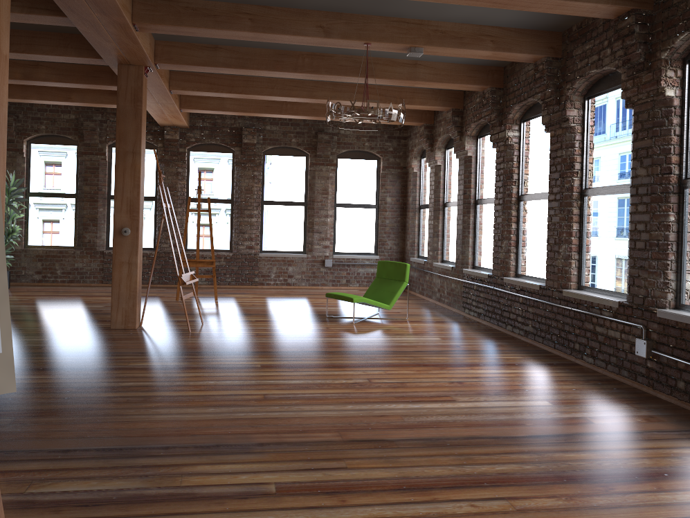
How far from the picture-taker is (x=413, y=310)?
9.56 metres

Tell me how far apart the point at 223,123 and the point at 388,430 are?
9202 millimetres

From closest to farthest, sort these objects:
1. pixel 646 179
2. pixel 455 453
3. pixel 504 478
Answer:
pixel 504 478 < pixel 455 453 < pixel 646 179

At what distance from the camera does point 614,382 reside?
5.33m

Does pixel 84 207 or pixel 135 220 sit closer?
pixel 135 220

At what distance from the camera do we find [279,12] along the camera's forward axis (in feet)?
19.2

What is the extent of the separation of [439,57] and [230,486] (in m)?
5.91

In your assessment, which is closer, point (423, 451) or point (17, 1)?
point (423, 451)

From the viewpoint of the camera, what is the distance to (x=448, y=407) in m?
4.46

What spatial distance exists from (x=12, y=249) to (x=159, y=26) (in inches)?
296

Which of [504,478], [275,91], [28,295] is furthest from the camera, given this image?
[28,295]

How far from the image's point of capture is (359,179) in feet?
41.5

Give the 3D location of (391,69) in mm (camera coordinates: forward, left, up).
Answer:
(7548, -579, 2363)

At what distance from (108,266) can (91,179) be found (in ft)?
5.54

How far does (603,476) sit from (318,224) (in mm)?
9464

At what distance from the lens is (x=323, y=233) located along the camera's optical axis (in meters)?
12.4

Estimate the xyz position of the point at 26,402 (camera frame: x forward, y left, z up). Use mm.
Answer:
(4286, 2193, -987)

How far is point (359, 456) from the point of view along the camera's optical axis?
3.48 metres

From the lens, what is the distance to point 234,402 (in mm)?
4442

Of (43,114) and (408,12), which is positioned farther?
(43,114)

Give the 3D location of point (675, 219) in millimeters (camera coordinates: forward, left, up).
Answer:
(4913, -2656, 321)

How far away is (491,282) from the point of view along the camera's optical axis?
8.27 metres

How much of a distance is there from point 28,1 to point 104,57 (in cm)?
131
